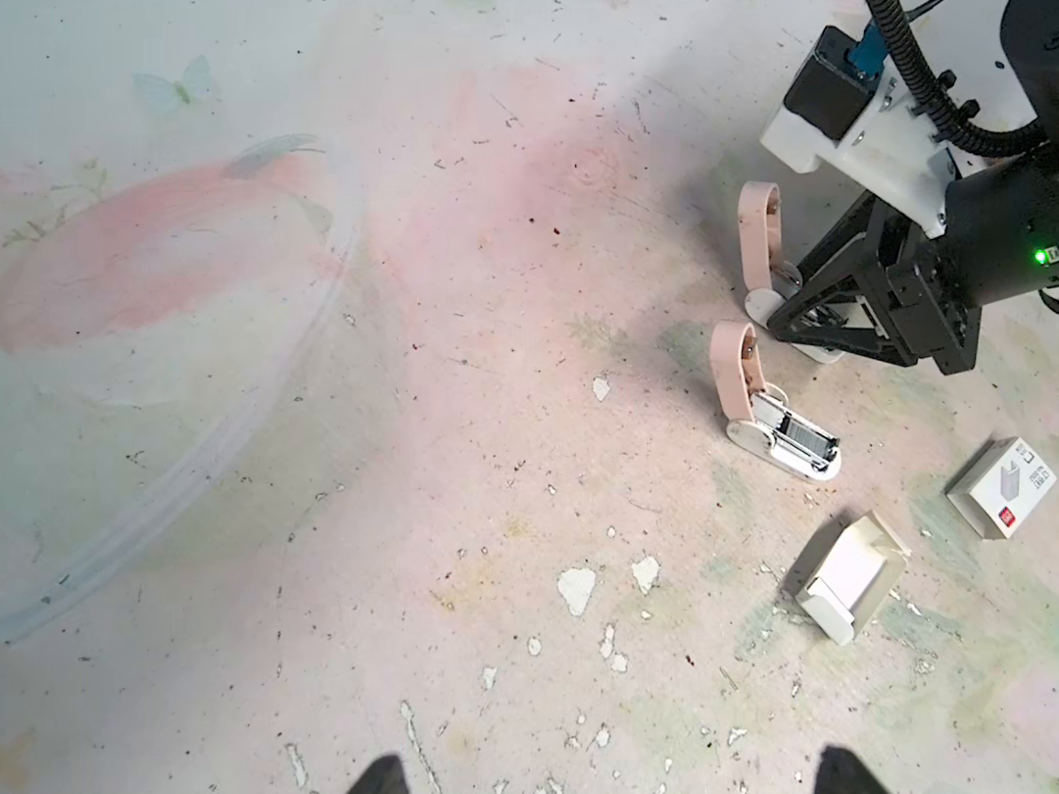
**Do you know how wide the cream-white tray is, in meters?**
0.041 metres.

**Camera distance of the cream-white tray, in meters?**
0.344 metres.

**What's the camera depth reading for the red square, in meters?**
0.368 metres.

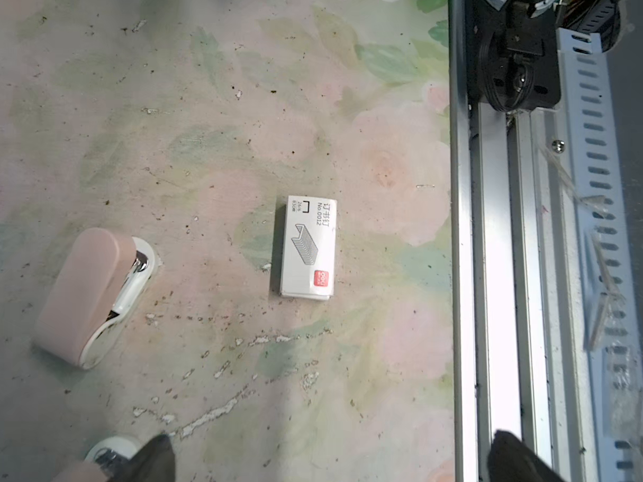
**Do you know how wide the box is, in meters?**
0.030 metres.

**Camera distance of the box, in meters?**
0.207 metres.

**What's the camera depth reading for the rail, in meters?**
0.239 metres.

